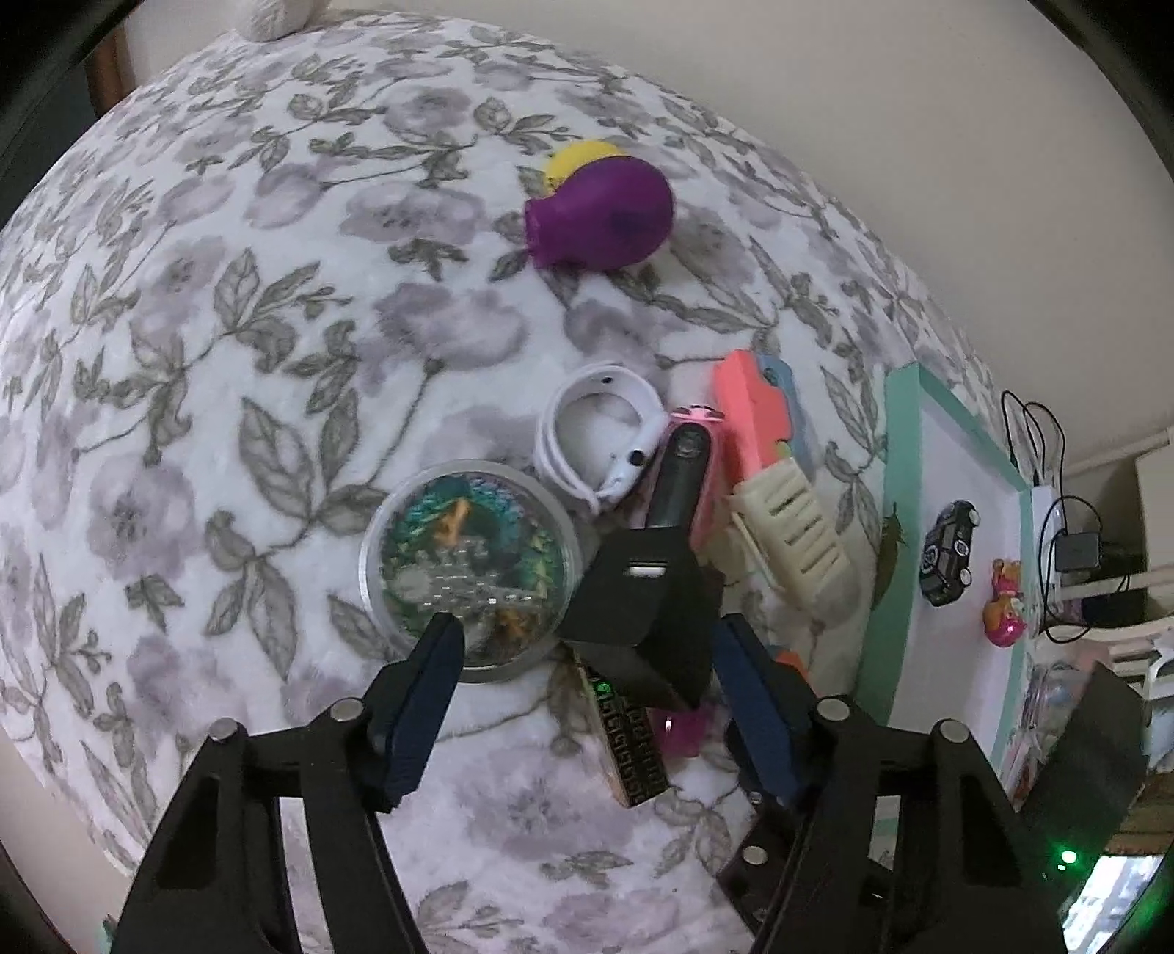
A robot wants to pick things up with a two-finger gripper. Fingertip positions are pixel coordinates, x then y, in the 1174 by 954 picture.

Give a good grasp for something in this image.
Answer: [[723, 462], [787, 612]]

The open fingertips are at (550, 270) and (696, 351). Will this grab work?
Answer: No

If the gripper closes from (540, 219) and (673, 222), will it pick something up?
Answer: No

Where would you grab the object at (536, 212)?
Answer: [[562, 170], [621, 291]]

